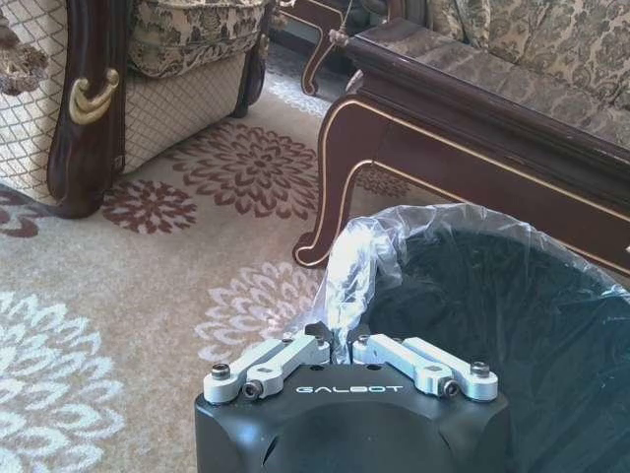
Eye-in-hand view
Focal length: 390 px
> Which is nearer in depth, the spot at pixel (600, 45) or the spot at pixel (516, 202)? Use a full sentence.
Comparing how far the spot at pixel (600, 45) and the spot at pixel (516, 202) are from the camera, the nearer is the spot at pixel (516, 202).
> How much distance separates the camera from the spot at pixel (39, 118)? Give it in centimetres. Use a full sentence.
The camera's distance to the spot at pixel (39, 118) comes out to 62.8 cm.
> Where along the depth axis is the spot at pixel (198, 323), counting from the camera? Give it in centimetres. Use a full sentence.
The camera's distance to the spot at pixel (198, 323) comes out to 70.5 cm.
> Range to the spot at pixel (36, 385)? Give it in centimetres. Use a full sentence.
From the viewpoint of this photo, the spot at pixel (36, 385) is 54.2 cm away.
> Camera-to-spot at pixel (240, 14) range? Give it in centimetres. Use a full sentence.
The photo places the spot at pixel (240, 14) at a depth of 94.5 cm.
> Camera distance of the spot at pixel (601, 44)? Give it in centimetres. Use a full sentence.
The depth of the spot at pixel (601, 44) is 184.7 cm.
